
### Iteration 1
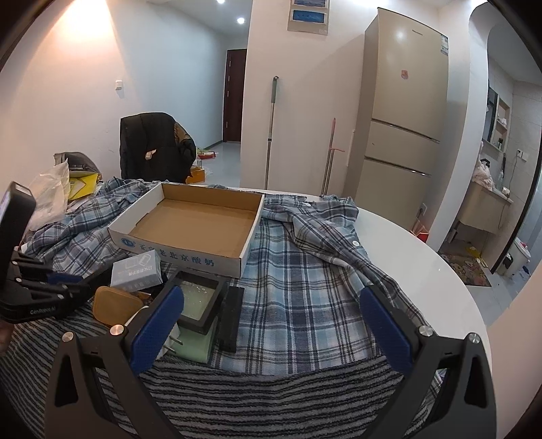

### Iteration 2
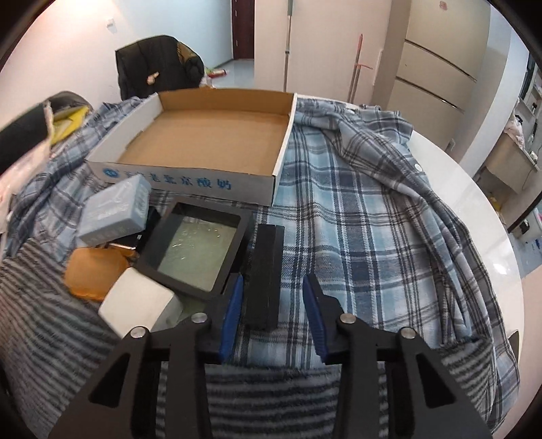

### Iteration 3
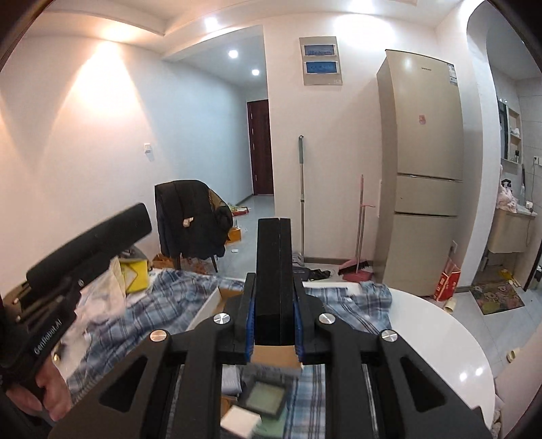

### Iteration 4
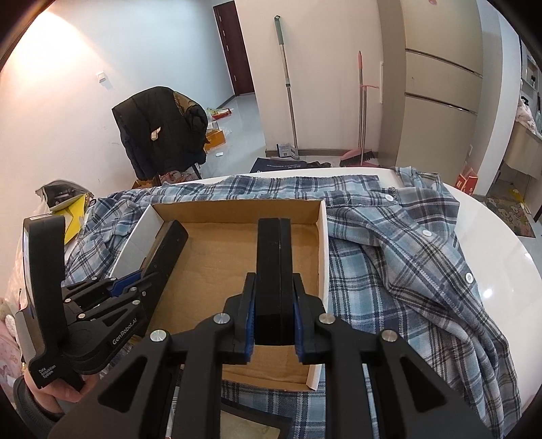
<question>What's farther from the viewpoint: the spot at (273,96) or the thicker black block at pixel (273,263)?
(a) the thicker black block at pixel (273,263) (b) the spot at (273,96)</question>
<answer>b</answer>
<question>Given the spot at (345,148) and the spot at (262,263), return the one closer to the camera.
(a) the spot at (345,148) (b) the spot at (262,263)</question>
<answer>b</answer>
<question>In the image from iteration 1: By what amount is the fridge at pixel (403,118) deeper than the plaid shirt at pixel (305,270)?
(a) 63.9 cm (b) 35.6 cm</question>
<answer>a</answer>
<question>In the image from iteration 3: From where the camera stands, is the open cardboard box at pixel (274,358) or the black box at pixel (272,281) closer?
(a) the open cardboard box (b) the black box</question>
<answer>b</answer>
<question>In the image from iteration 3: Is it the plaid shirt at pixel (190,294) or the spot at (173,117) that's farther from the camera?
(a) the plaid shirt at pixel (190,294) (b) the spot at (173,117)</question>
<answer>b</answer>
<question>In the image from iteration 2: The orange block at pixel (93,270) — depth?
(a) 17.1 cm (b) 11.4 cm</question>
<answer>b</answer>
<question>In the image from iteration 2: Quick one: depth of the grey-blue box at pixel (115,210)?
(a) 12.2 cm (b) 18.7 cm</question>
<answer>a</answer>
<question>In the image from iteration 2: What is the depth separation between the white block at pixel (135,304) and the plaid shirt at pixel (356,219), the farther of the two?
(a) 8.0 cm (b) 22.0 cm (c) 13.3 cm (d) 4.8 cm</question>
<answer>a</answer>
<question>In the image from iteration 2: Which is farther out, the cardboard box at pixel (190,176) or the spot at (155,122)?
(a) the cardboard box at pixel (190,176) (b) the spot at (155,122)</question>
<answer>b</answer>
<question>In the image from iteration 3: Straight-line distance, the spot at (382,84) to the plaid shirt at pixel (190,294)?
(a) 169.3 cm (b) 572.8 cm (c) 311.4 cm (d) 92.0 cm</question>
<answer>a</answer>
